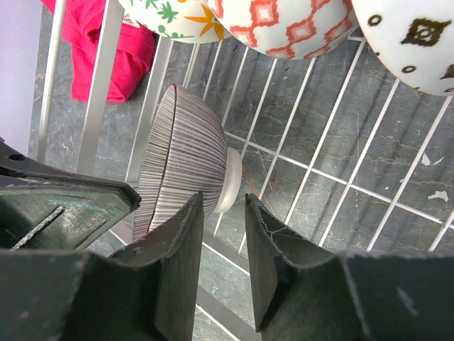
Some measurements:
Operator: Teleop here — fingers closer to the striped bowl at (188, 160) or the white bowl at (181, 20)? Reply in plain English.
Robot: The striped bowl is closer.
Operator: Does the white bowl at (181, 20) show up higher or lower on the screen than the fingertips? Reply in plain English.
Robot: In the picture, the white bowl at (181, 20) appears higher than the fingertips.
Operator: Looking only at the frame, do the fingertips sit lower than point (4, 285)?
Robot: No.
